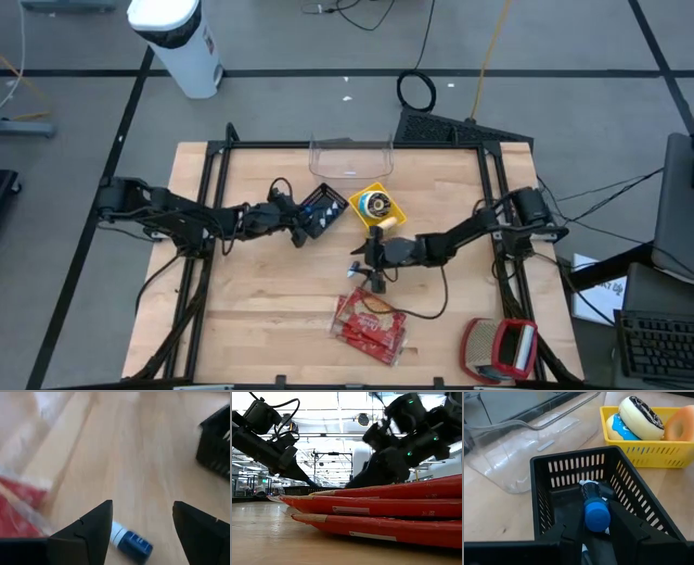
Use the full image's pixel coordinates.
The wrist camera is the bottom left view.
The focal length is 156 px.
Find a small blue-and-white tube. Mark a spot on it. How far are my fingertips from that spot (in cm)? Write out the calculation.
Where the fingertips would meet: pixel (142, 506), depth ≈ 10.9 cm
Small blue-and-white tube: pixel (129, 539), depth ≈ 12.1 cm
Ahead = object depth − fingertip depth = 12.1 − 10.9 = 1.2 cm
Right of the fingertips ≈ -0.9 cm
Down from the fingertips ≈ 2.9 cm
Straight-line distance = √(ahead² + right² + down²) = √(1.2² + (-0.9)² + 2.9²) = 3.3 cm
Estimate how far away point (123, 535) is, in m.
0.123
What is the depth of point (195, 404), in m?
0.342
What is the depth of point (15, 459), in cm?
18.6
